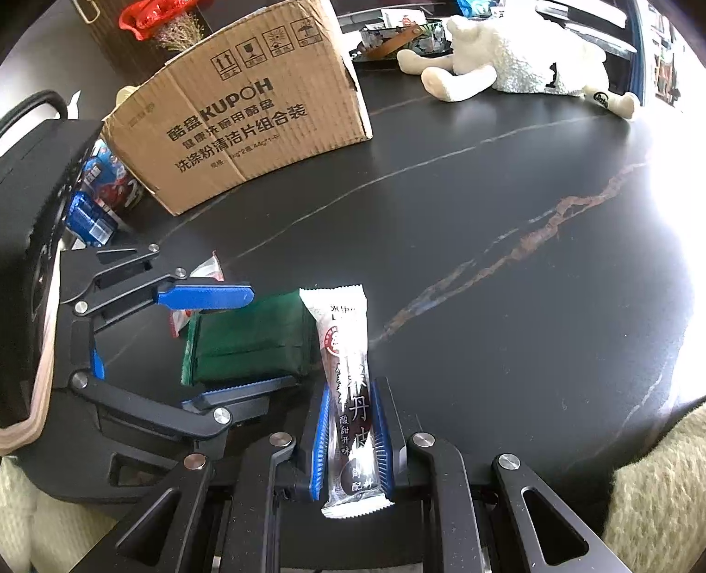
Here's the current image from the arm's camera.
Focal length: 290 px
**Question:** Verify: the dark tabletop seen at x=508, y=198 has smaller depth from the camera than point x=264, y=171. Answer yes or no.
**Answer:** Yes.

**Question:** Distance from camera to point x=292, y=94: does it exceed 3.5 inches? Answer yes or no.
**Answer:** Yes.

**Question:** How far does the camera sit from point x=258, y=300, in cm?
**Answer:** That's 16.9 centimetres.

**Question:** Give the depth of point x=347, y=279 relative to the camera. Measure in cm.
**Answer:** The depth is 17.0 centimetres.

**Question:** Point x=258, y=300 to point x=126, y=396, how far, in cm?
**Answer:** ~10.2 centimetres

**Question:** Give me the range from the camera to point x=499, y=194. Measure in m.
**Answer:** It's roughly 0.174 metres from the lens.

